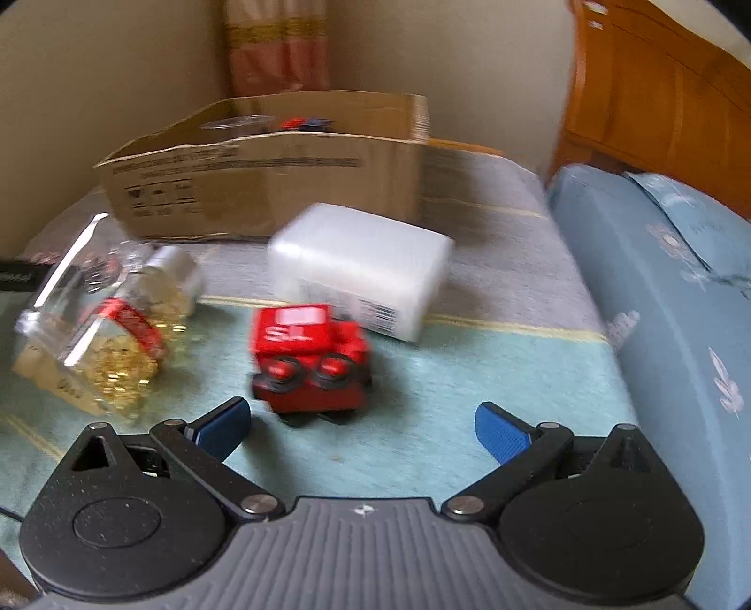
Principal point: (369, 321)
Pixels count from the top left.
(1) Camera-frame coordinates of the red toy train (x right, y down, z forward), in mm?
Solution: (-21, 14, 141)
